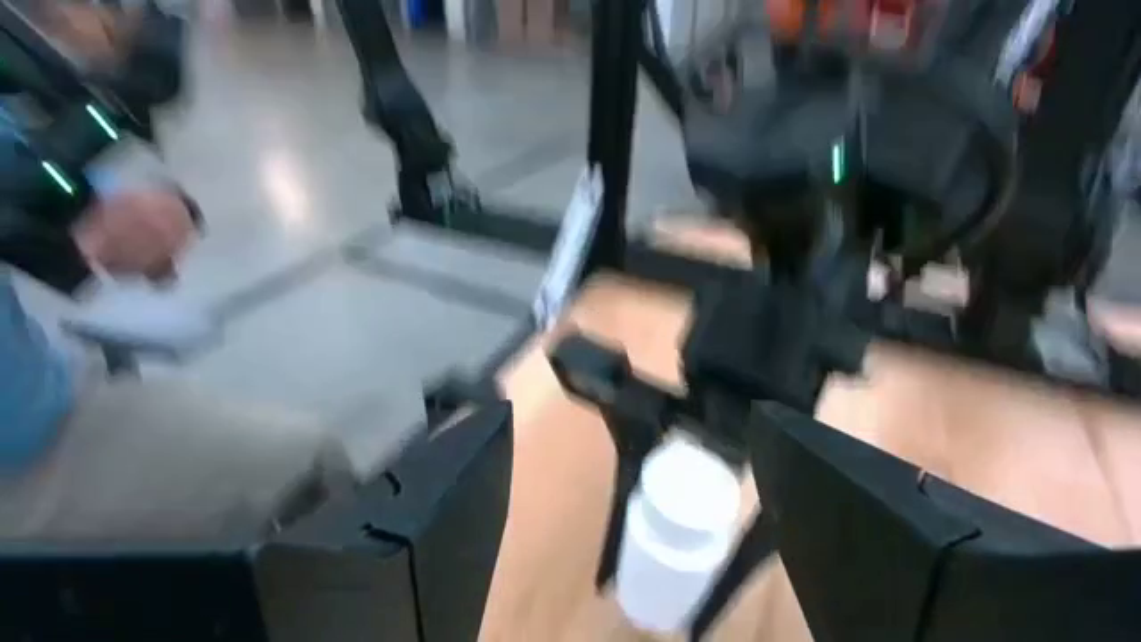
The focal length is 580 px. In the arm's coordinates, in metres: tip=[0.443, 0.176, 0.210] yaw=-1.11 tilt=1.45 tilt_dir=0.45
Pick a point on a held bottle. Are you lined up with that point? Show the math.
Held bottle: pixel (685, 521)
Spot straight below the gripper: below the picture
Offset right in the picture: about 0.030 m
Offset up in the picture: about 0.056 m
Picture right, in the arm's axes = (cos(yaw), sin(yaw)) = (cos(-1.11), sin(-1.11)) = (0.445, -0.896)
Picture up, in the arm's axes = (-sin(yaw), cos(yaw)) = (0.896, 0.445)
Move = offset right * picture right + offset up * picture up = 0.030 * (0.445, -0.896) + 0.056 * (0.896, 0.445) = (0.064, -0.002) m
Target = tip + move = (0.443, 0.176) + (0.064, -0.002) = (0.507, 0.174) m
Distance to move = sqrt(0.064^2 + (-0.002)^2) = 0.064 m
Lined up (within 0.02 m)? 0.064 >= 0.02, so no
